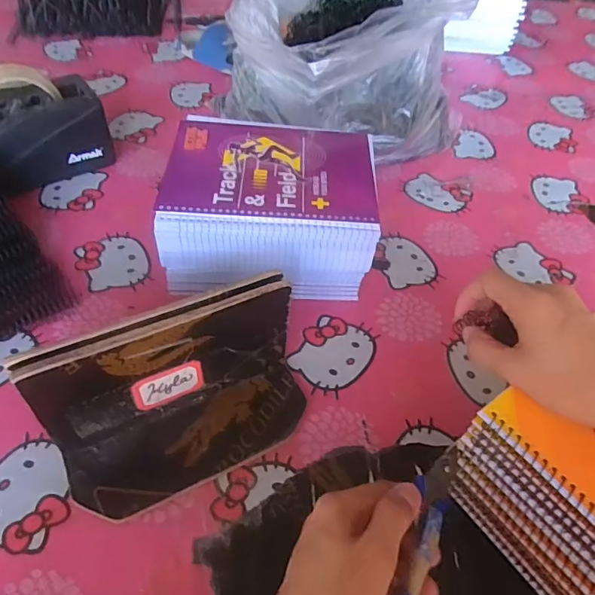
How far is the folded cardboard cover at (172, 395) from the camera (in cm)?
37.1
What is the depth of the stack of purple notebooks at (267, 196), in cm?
50.7
